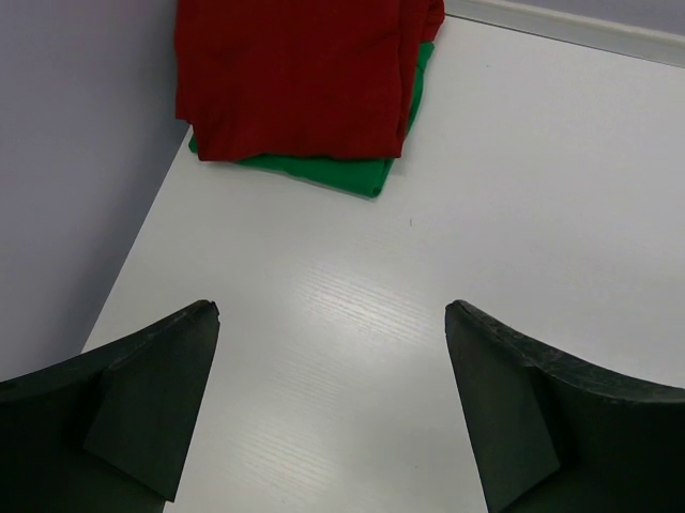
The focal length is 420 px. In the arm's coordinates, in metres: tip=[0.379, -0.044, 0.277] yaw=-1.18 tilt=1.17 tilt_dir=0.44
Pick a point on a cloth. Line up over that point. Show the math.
Cloth: pixel (303, 77)
Going straight down, the gripper lands at: (373, 353)
Offset right in the image ≈ -0.054 m
Offset up in the image ≈ 0.249 m
Image right, in the arm's axes = (cos(yaw), sin(yaw)) = (cos(-1.18), sin(-1.18)) = (0.381, -0.925)
Image up, in the arm's axes = (-sin(yaw), cos(yaw)) = (0.925, 0.381)
Move = offset right × image right + offset up × image up = -0.054 × (0.381, -0.925) + 0.249 × (0.925, 0.381) = (0.210, 0.145) m
New position = tip + move = (0.379, -0.044) + (0.210, 0.145) = (0.589, 0.101) m
Distance to move = √(0.210² + 0.145²) = 0.255 m
Lined up before moving (within 0.02 m)? 0.255 ≥ 0.02, so no
